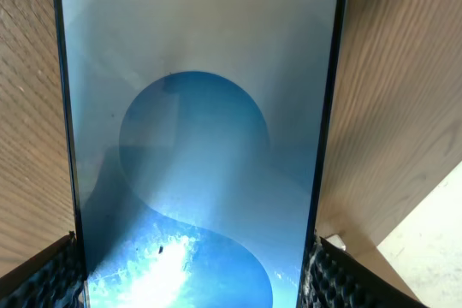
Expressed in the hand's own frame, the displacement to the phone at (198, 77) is 0.002 m to the right, 0.058 m up and 0.004 m forward.
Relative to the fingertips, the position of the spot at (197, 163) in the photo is higher.
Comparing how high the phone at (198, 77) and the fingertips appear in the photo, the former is higher.
